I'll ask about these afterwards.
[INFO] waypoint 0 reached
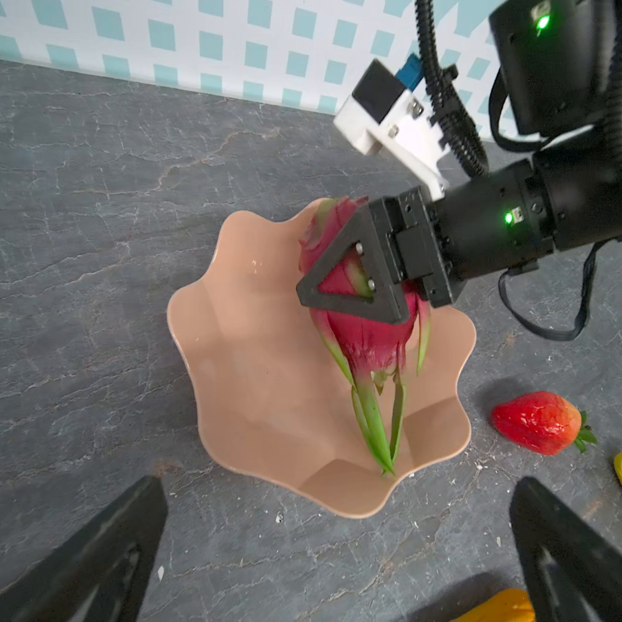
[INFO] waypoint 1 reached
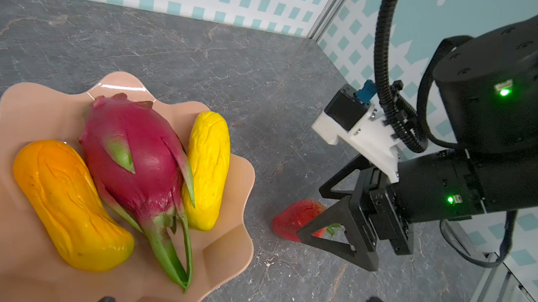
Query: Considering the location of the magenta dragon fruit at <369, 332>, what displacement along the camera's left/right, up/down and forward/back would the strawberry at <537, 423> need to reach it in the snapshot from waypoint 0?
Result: Left 16 cm; up 8 cm; back 6 cm
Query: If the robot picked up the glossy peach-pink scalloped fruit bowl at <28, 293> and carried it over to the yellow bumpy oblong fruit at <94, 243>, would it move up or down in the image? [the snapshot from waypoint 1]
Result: Up
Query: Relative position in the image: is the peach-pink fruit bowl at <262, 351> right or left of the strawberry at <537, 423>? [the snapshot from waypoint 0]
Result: Left
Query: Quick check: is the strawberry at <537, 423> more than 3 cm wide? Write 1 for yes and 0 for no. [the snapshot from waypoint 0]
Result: 1
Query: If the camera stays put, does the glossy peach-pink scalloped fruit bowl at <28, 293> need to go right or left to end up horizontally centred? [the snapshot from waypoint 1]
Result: Right
